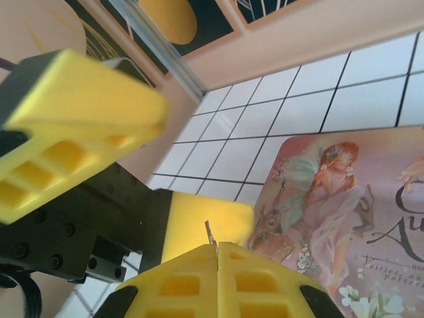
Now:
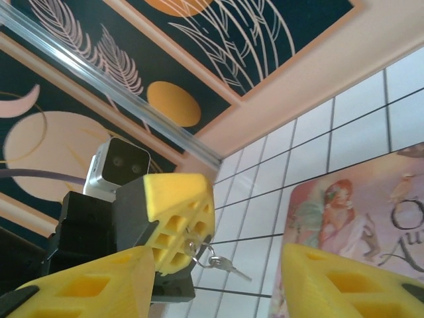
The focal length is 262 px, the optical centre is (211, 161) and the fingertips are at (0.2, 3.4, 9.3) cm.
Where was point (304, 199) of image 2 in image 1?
[297, 154]
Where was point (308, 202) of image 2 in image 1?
[301, 158]
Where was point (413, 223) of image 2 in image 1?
[421, 207]
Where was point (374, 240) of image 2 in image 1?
[370, 215]
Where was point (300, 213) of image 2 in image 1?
[289, 167]
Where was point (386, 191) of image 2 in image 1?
[398, 166]
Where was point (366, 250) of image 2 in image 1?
[357, 223]
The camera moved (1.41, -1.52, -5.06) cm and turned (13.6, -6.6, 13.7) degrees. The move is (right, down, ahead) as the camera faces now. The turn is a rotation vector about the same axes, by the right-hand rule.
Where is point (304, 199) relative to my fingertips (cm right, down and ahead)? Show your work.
Match in image 1: (297, 154)
Lens distortion: small
Without the rotation = (297, 154) rotated by (-13.6, 6.6, -13.7) degrees = (336, 192)
Shift in x = 336 - 304 = 32 px
Pixels from centre = 336 - 211 = 125 px
Depth = (focal length × move right - pixels from centre × move ahead) / shift = (262 × 1.41 - 125 × (-5.06)) / 32 = (369.42 - (-632.5)) / 32 = 1001.92 / 32 = 31.3 cm
Right of the camera = (x - centre x) × depth / focal length = (304 - 211) × 31.3 / 262 = 11.1 cm
Down from the camera = (y - centre y) × depth / focal length = (199 - 161) × 31.3 / 262 = 4.5 cm
From the fingertips = (right, down, depth) - fingertips = (11.1, 4.5, 31.3) - (0.2, 3.4, 9.3) = (10.9, 1.1, 22.0) cm
Would the fingertips close on that exact spot? no
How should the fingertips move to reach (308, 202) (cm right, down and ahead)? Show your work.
Match in image 1: (301, 158)
Lens distortion: small
Without the rotation = (301, 158) rotated by (-13.6, 6.6, -13.7) degrees = (342, 195)
Shift in x = 342 - 308 = 34 px
Pixels from centre = 342 - 211 = 131 px
Depth = (focal length × move right - pixels from centre × move ahead) / shift = (262 × 1.41 - 131 × (-5.06)) / 34 = (369.42 - (-662.86)) / 34 = 1032.28 / 34 = 30.4 cm
Right of the camera = (x - centre x) × depth / focal length = (308 - 211) × 30.4 / 262 = 11.3 cm
Down from the camera = (y - centre y) × depth / focal length = (202 - 161) × 30.4 / 262 = 4.8 cm
From the fingertips = (right, down, depth) - fingertips = (11.3, 4.8, 30.4) - (0.2, 3.4, 9.3) = (11.1, 1.4, 21.1) cm
Would the fingertips close on that exact spot? no
